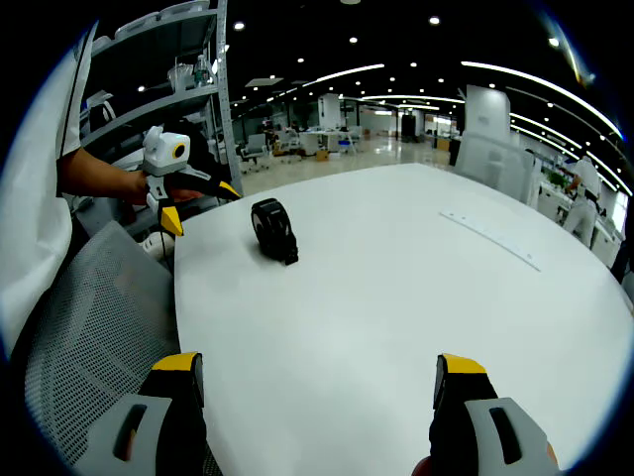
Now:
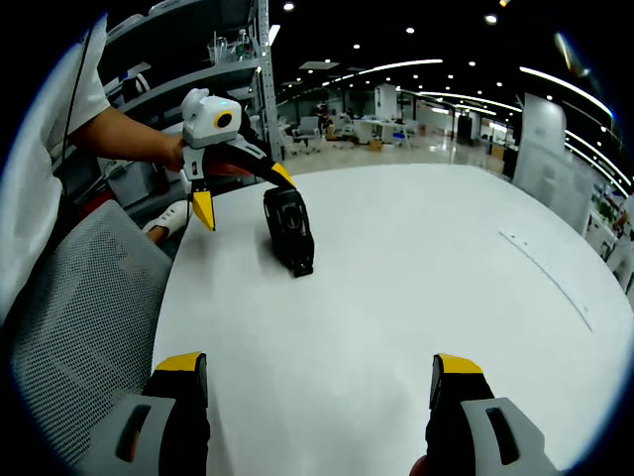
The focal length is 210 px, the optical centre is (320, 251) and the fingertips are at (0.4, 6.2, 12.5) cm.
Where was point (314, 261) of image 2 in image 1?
[296, 253]
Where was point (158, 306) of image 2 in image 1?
[171, 314]
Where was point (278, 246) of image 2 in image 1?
[268, 245]
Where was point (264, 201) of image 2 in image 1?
[253, 212]
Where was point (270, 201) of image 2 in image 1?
[259, 211]
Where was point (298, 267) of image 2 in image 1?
[287, 257]
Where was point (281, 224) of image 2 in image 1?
[272, 226]
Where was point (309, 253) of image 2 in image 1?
[293, 247]
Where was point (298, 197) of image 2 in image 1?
[280, 206]
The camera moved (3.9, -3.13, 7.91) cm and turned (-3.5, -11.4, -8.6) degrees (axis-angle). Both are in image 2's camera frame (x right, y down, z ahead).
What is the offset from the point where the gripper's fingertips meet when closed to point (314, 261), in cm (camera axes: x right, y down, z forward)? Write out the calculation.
In image 1: (296, 253)
Lens distortion: small
Without the rotation = (296, 253) rotated by (3.5, 11.4, 8.6) degrees = (339, 240)
Parallax in x = 339 - 314 = 25 px
Pixels from centre = 339 - 320 = 19 px
Depth = (focal length × move right - pixels from centre × move ahead) / parallax = (210 × 3.9 - 19 × 7.91) / 25 = (819 - 150.29) / 25 = 668.71 / 25 = 26.7 cm
Right of the camera = (x - centre x) × depth / focal length = (314 - 320) × 26.7 / 210 = -0.8 cm
Down from the camera = (y - centre y) × depth / focal length = (261 - 251) × 26.7 / 210 = 1.3 cm
Offset = (right, down, depth) - fingertips = (-0.8, 1.3, 26.7) - (0.4, 6.2, 12.5) = (-1.2, -4.9, 14.2) cm
Between the fingers? no
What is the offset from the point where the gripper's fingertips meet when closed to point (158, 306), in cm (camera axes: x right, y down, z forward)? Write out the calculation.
In image 1: (171, 314)
Lens distortion: too large to triangulate
Depth by eye ≈ 22.9 cm
Right of the camera ≈ -23.2 cm
Down from the camera ≈ 8.0 cm
Offset = (right, down, depth) - fingertips = (-23.2, 8.0, 22.9) - (0.4, 6.2, 12.5) = (-23.6, 1.8, 10.4) cm
Between the fingers? no
